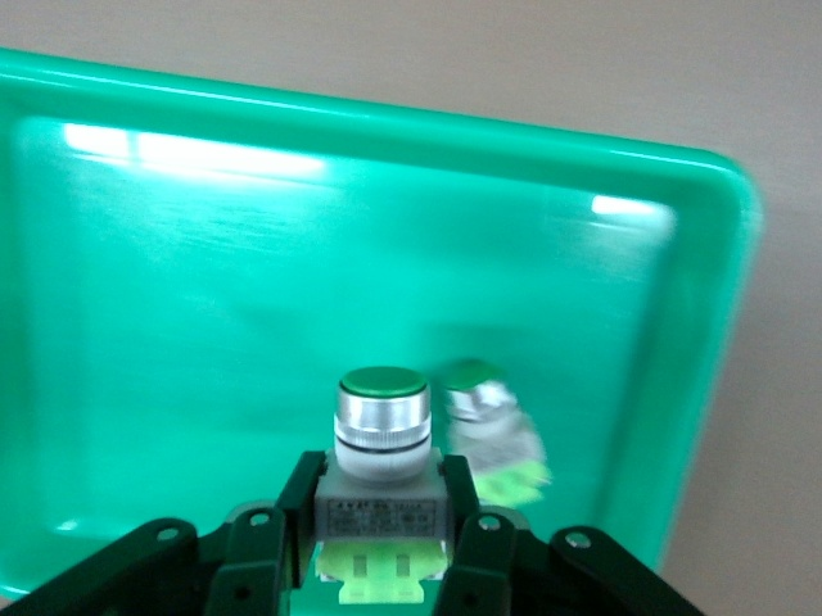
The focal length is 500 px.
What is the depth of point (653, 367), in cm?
24.2
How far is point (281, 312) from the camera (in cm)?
23.3
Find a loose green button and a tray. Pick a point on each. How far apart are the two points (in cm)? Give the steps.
Loose green button: pixel (495, 443), depth ~ 22.1 cm
Tray: pixel (193, 321), depth ~ 23.3 cm
Offset in the image plane ~ 15.0 cm
Depth offset = 23.3 - 22.1 = 1.2 cm
Distance = sqrt(offset in the image plane**2 + depth offset**2) = sqrt(15.0**2 + 1.2**2) = 15.0 cm
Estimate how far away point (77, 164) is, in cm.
21.3
